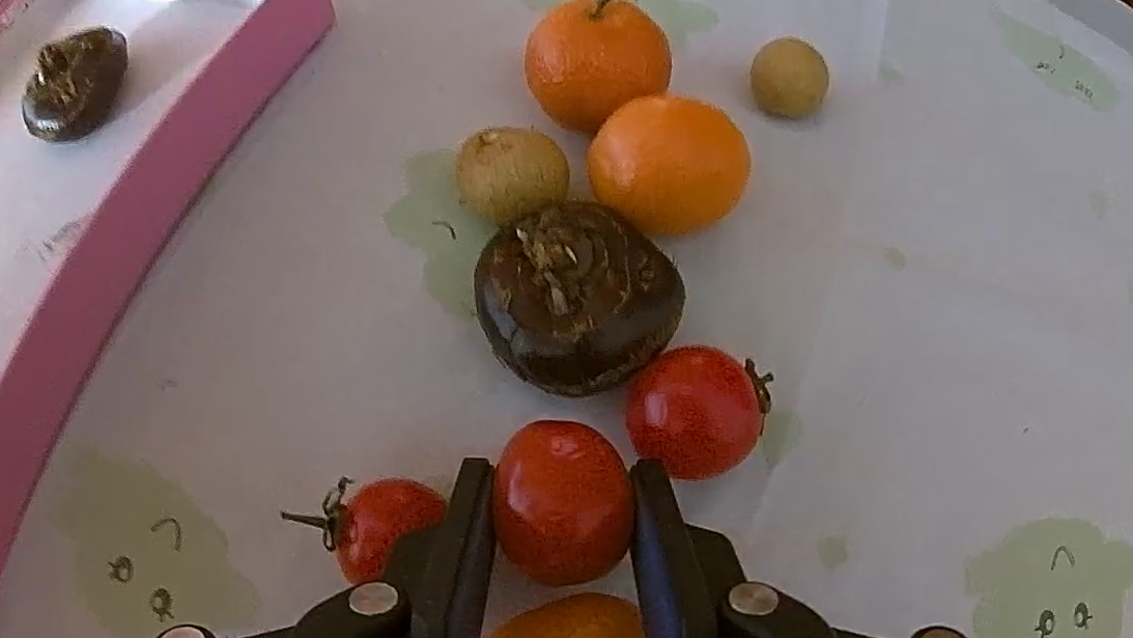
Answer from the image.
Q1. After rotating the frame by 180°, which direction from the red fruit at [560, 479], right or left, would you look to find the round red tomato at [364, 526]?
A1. right

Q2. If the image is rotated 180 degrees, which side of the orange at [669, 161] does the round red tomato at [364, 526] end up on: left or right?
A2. right

